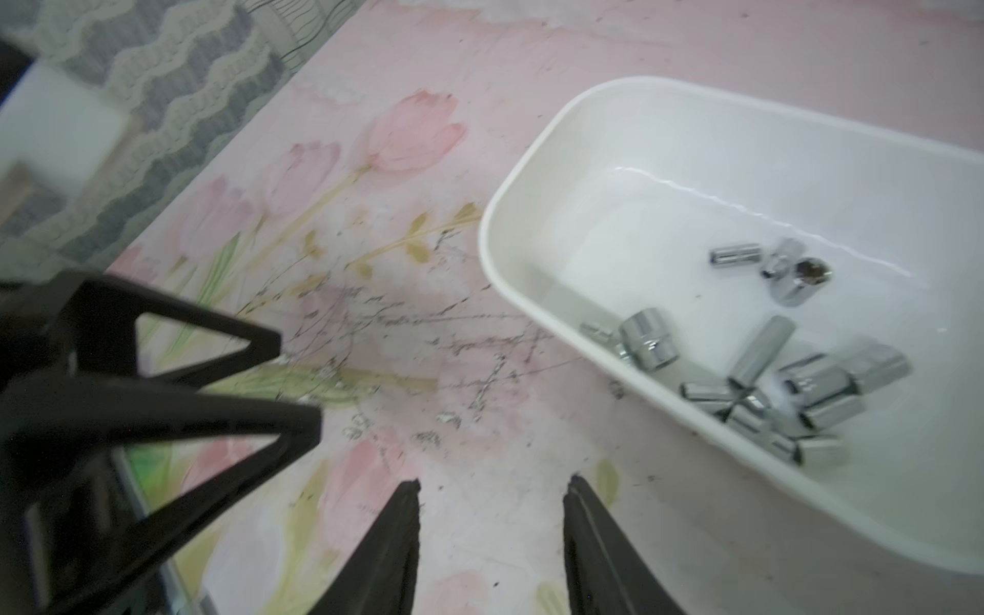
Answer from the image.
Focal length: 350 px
In the pointing direction, the distance still to close between the jaws and the thin socket located at [774, 336] is 11 cm.
The move that takes the tool tip to the small chrome socket located at [794, 287], in its own frame, is 18 cm right, 1 cm up and 12 cm forward.
The left-right offset of the thin socket located at [774, 336] with respect to the end effector is 16 cm right.
